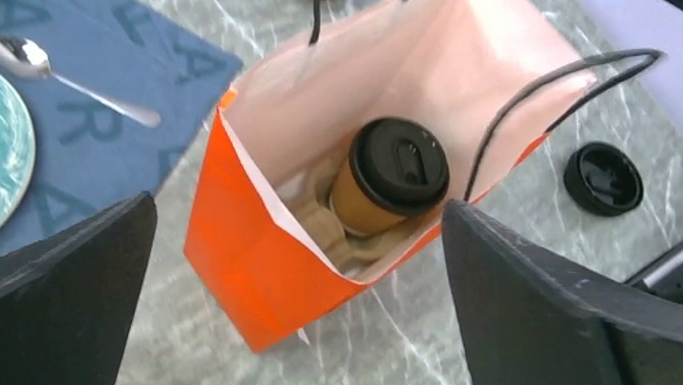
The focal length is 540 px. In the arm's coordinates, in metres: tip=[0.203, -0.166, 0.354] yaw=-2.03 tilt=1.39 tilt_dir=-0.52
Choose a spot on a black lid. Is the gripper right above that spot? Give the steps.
Black lid: pixel (397, 159)
Going straight down, the gripper lands at: (193, 358)
Offset right in the image ≈ 0.133 m
Offset up in the image ≈ 0.140 m
Image right, in the arm's axes = (cos(yaw), sin(yaw)) = (cos(-2.03), sin(-2.03)) = (-0.443, -0.896)
Image up, in the arm's axes = (-sin(yaw), cos(yaw)) = (0.896, -0.443)
Move = offset right × image right + offset up × image up = 0.133 × (-0.443, -0.896) + 0.140 × (0.896, -0.443) = (0.067, -0.181) m
New position = tip + move = (0.203, -0.166) + (0.067, -0.181) = (0.270, -0.347) m
Length of the move = √(0.067² + (-0.181)²) = 0.193 m
Lined up (within 0.02 m)? 0.193 ≥ 0.02, so no
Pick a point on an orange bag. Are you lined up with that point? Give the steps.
Orange bag: pixel (461, 59)
Going straight down, the gripper lands at: (193, 358)
Offset right in the image ≈ 0.156 m
Offset up in the image ≈ 0.192 m
Image right, in the arm's axes = (cos(yaw), sin(yaw)) = (cos(-2.03), sin(-2.03)) = (-0.443, -0.896)
Image up, in the arm's axes = (-sin(yaw), cos(yaw)) = (0.896, -0.443)
Move = offset right × image right + offset up × image up = 0.156 × (-0.443, -0.896) + 0.192 × (0.896, -0.443) = (0.103, -0.225) m
New position = tip + move = (0.203, -0.166) + (0.103, -0.225) = (0.306, -0.391) m
Length of the move = √(0.103² + (-0.225)²) = 0.247 m
Lined up (within 0.02 m)? 0.247 ≥ 0.02, so no
